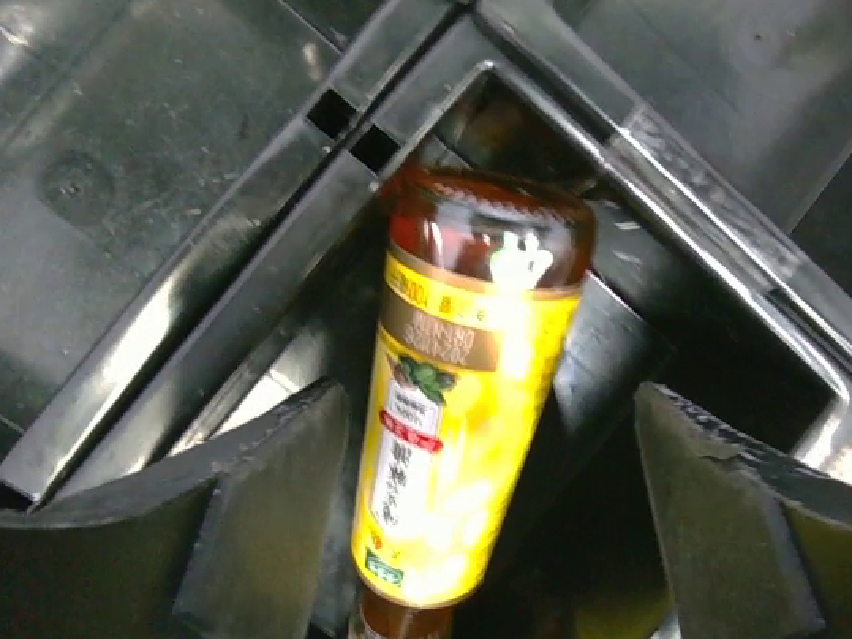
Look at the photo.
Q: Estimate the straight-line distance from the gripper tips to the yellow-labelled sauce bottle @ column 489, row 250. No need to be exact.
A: Approx. 5 centimetres.
